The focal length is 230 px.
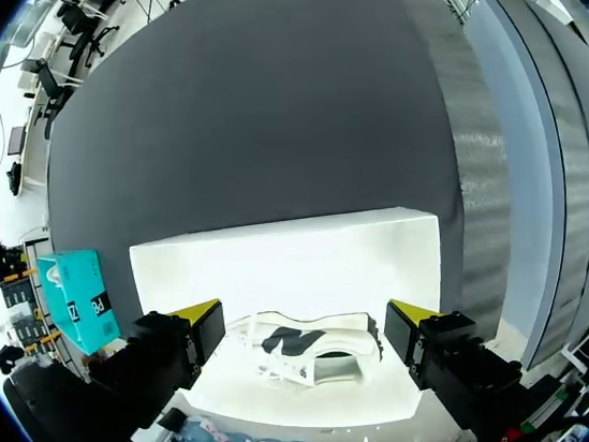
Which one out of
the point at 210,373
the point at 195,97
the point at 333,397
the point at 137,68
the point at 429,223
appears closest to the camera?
the point at 429,223

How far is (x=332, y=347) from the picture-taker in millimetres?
277

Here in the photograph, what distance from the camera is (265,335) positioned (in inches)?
12.84

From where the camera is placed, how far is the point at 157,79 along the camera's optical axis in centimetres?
38.4

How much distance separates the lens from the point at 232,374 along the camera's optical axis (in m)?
0.33

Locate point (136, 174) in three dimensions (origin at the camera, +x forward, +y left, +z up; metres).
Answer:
(0.412, 0.356, 0.103)

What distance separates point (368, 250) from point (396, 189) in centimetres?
16.3

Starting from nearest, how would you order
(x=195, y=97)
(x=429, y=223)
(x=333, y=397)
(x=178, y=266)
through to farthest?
(x=429, y=223)
(x=178, y=266)
(x=333, y=397)
(x=195, y=97)

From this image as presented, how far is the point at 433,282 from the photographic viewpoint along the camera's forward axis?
0.18 m

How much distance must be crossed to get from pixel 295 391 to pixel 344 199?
309mm

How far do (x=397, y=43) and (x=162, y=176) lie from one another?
51.5 centimetres

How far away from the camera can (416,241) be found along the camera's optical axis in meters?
0.18

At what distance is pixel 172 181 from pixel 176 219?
0.241 feet

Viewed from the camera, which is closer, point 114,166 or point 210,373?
point 210,373

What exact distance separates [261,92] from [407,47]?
278 mm

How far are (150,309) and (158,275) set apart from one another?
0.229 ft

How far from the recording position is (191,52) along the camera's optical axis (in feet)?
1.19

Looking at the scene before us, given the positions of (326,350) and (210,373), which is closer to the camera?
(326,350)

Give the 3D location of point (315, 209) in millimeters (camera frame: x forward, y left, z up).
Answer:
(341, -32, 17)

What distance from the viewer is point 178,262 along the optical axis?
0.782 feet

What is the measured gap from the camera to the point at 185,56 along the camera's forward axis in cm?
36.5

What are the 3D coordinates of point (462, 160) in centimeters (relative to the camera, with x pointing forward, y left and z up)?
(28.3, -27.2, 9.8)

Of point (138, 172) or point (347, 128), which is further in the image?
point (138, 172)
